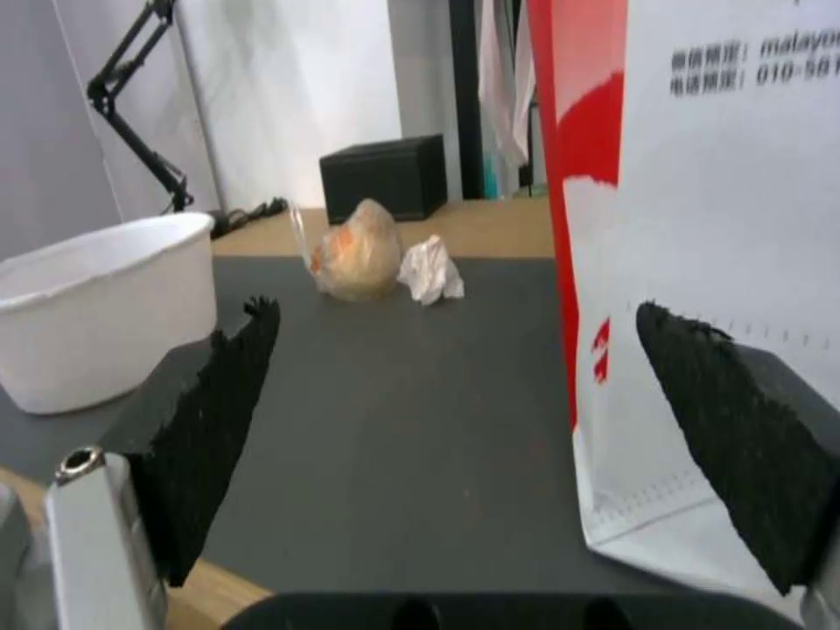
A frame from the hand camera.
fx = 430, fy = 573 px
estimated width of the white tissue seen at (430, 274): 2.1 in
